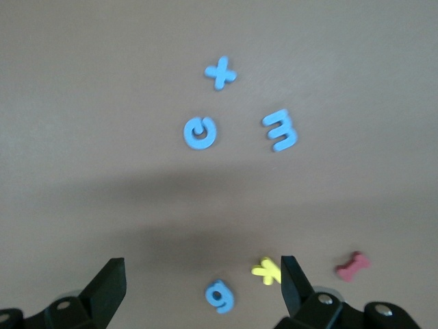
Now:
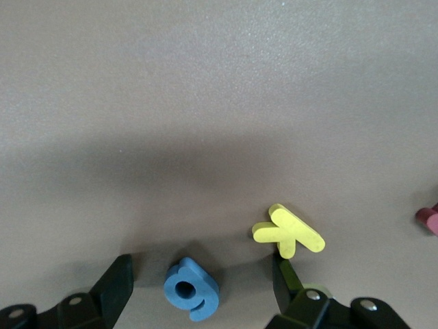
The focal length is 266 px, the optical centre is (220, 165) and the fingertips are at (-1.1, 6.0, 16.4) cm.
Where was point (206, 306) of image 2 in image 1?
[226, 305]
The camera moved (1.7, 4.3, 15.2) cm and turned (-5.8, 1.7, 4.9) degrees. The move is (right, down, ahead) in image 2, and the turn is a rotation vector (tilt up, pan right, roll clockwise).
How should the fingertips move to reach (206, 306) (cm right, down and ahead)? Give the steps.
Same point in image 1: (226, 305)
Lens distortion: small
With the camera's turn undone = (226, 305) rotated by (5.8, -1.7, -4.9) degrees = (228, 272)
Shift in y = 272 - 306 = -34 px
Pixels from centre = 272 - 165 = 107 px
Depth = (focal length · move down - pixels from centre · move ahead) / shift = (266 · 4.3 - 107 · 15.2) / (-34) = (1143.8 - 1626.4) / (-34) = -482.6 / (-34) = 14.2 cm
Right of the camera = (x - centre x) · depth / focal length = (206 - 220) · 14.2 / 266 = -0.7 cm
Down from the camera = (y - centre y) · depth / focal length = (306 - 165) · 14.2 / 266 = 7.5 cm
From the fingertips = (right, down, depth) - fingertips = (-0.7, 7.5, 14.2) - (-1.1, 6.0, 16.4) = (0.4, 1.5, -2.2) cm
Between the fingers? maybe
